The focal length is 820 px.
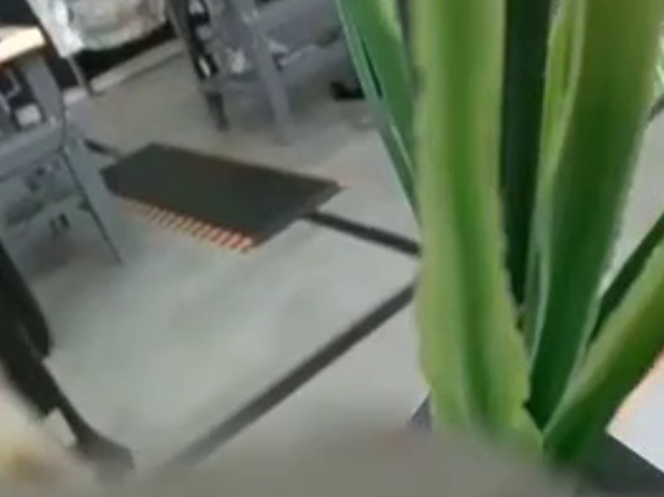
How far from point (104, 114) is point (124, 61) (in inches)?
25.32

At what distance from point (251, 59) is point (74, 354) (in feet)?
5.063

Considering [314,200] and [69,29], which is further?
[69,29]

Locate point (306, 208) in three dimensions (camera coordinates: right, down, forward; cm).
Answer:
(-8.4, -14.7, 309.1)

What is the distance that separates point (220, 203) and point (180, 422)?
1368 millimetres

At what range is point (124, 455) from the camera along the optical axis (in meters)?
2.129

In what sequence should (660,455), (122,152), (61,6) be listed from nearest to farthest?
(660,455) → (122,152) → (61,6)

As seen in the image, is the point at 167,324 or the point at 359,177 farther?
the point at 359,177

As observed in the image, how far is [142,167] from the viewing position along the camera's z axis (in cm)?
406.3

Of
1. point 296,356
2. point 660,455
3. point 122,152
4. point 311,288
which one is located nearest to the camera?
point 660,455

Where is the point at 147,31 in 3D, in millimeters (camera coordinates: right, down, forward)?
(-1146, -1368, 5394)

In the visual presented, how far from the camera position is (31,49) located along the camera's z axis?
2.727m

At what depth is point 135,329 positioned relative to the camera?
2711 mm

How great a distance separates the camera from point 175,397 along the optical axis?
2.286m

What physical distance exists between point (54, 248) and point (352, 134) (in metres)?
1.326

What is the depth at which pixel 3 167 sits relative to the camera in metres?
2.853

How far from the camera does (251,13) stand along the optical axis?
3.515 meters

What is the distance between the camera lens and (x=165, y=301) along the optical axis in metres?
2.798

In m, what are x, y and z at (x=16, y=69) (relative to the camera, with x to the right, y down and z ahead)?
(-1.036, -0.591, 2.865)

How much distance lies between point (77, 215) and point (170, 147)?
84.3 cm

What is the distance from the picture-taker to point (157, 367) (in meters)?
2.462

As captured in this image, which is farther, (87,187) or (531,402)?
(87,187)

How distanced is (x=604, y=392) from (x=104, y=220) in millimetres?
3226
